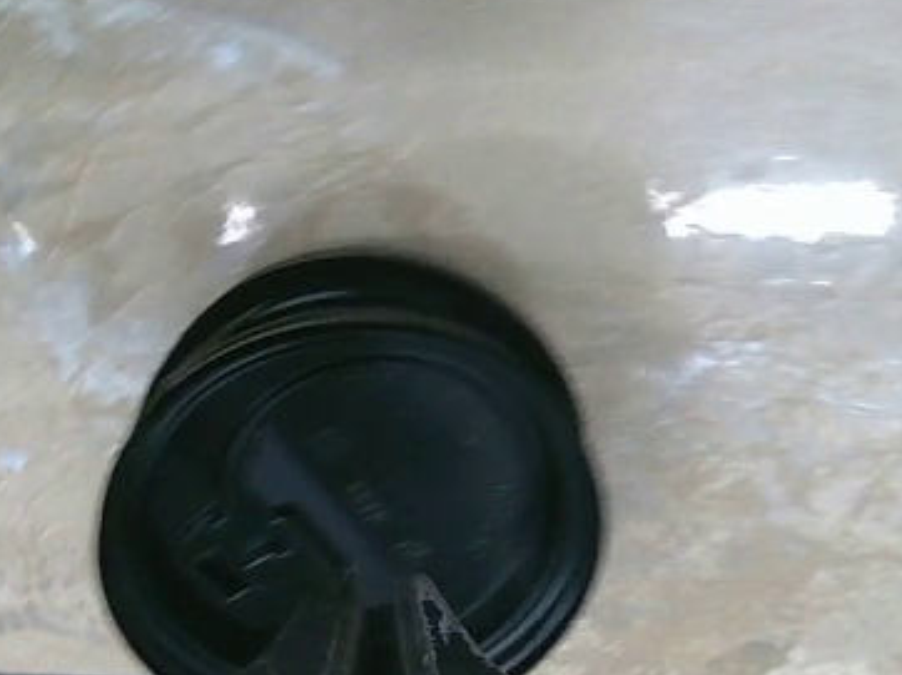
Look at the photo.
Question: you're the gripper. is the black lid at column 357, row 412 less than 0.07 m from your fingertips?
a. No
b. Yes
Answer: b.

